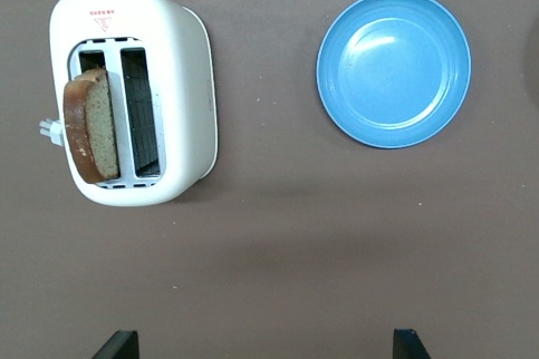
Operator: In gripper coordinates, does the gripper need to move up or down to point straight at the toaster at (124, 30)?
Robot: Up
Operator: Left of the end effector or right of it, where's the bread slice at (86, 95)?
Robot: Left
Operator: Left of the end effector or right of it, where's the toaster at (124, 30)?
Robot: Left
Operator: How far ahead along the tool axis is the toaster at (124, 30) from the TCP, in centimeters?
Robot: Around 26.6cm
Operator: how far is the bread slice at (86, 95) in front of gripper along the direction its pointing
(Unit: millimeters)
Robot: Around 232mm
